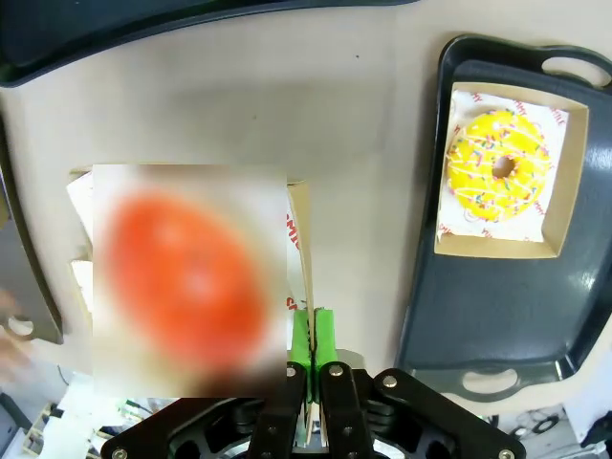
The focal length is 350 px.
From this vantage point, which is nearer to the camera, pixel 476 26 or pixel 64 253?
pixel 476 26

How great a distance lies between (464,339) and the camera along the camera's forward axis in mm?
371

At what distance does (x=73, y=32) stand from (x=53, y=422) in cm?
75.3

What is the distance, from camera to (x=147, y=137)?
0.983 feet

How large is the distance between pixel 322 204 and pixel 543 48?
0.244m

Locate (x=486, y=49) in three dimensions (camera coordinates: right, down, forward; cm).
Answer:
(14.2, -14.9, 22.1)

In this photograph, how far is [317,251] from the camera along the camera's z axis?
34.0 cm

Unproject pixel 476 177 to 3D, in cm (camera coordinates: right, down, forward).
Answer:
(13.3, -4.7, 24.7)

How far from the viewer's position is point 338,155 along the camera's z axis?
11.57 inches

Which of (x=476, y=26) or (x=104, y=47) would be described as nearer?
(x=476, y=26)

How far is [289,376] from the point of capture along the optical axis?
105mm

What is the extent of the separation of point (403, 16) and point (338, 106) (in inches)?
3.76

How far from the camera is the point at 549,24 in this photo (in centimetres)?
21.2

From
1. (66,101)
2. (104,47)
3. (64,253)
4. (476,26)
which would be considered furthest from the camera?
(64,253)

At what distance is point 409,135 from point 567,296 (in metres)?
0.285

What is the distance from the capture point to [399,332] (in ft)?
1.245

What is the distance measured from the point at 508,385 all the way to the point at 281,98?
0.447 metres

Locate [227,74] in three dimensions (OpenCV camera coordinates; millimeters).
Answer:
(-68, -139, 269)

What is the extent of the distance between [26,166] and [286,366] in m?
0.426

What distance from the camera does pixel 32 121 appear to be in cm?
29.7

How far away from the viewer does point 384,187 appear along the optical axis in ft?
0.994

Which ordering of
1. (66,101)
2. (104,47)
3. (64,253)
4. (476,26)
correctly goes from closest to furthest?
(476,26)
(104,47)
(66,101)
(64,253)
